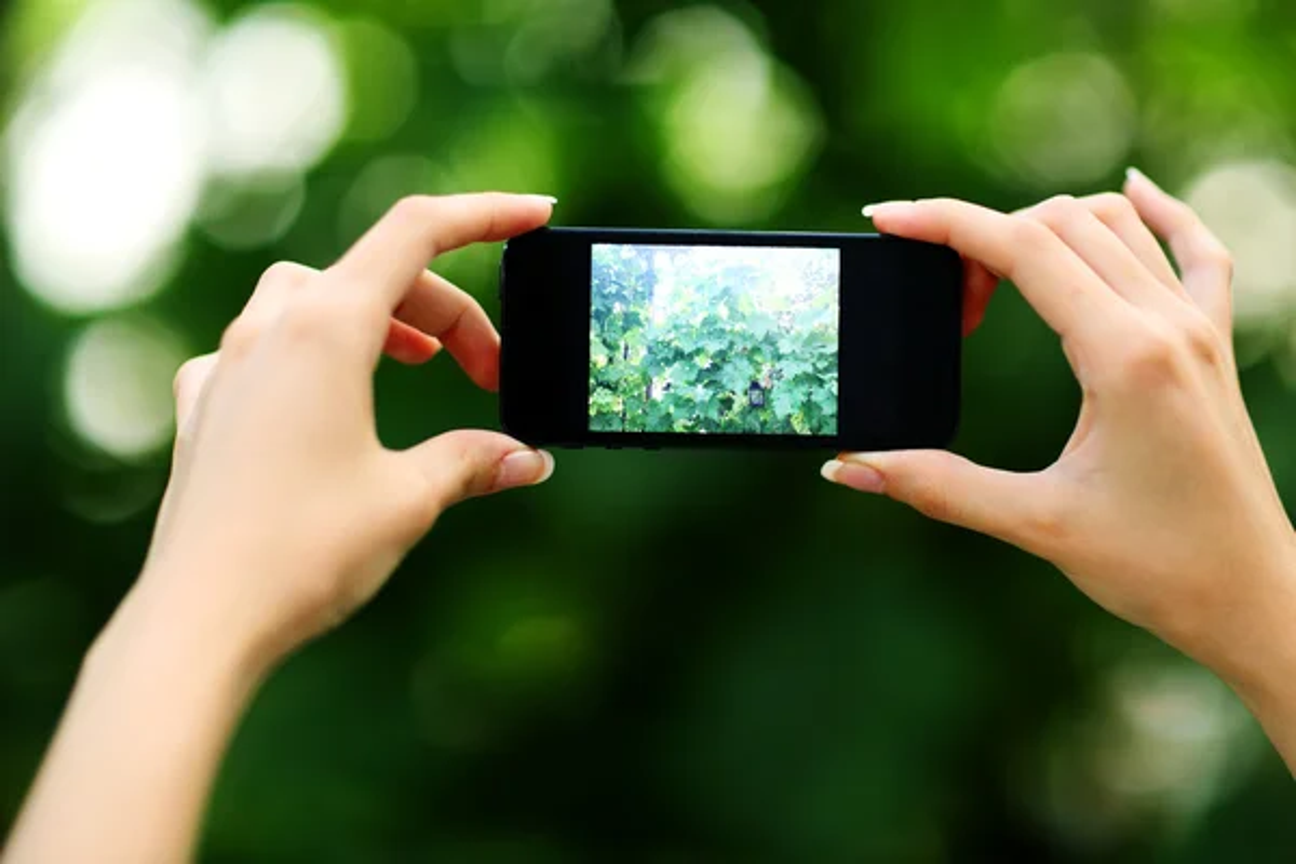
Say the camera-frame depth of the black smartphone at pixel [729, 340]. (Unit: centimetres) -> 50.2cm
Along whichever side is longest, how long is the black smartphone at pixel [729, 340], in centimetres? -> 12.3cm
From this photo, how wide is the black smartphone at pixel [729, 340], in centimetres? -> 5.7cm
